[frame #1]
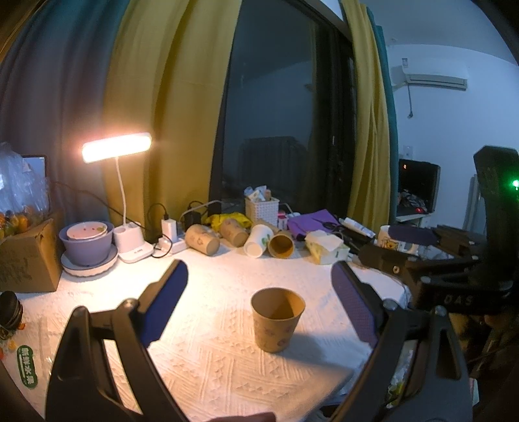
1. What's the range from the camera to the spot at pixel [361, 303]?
0.077 meters.
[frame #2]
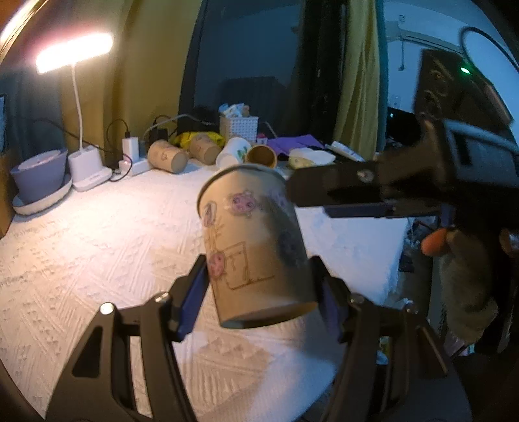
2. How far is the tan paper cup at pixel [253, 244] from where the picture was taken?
0.096 meters.
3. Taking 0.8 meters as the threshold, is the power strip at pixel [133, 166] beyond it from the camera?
No.
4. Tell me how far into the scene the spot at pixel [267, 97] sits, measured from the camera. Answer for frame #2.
0.858 meters.
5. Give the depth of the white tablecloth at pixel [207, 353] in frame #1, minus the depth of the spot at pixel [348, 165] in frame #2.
0.147 meters.
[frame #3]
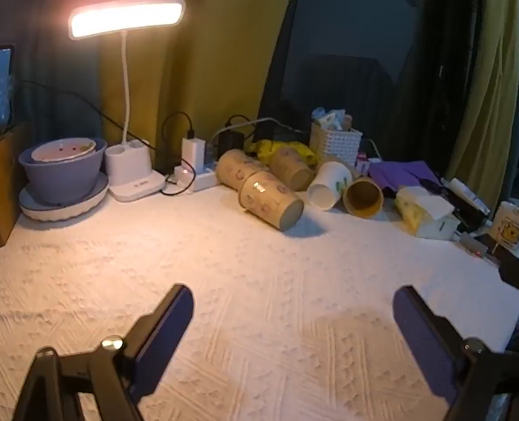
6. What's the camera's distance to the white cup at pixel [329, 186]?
0.447 meters.
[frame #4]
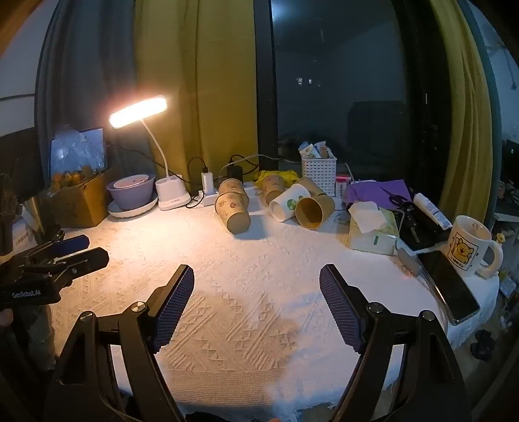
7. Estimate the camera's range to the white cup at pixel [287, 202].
0.437 meters.
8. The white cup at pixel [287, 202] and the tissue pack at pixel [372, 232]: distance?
0.197 meters.
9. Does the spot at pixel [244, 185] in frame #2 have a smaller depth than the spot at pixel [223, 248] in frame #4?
Yes.
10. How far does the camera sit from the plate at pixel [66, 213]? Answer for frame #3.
0.329 meters.
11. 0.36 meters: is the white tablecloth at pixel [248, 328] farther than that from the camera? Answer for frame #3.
No.
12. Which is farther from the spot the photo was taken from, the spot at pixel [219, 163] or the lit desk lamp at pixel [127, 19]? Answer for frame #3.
The spot at pixel [219, 163].
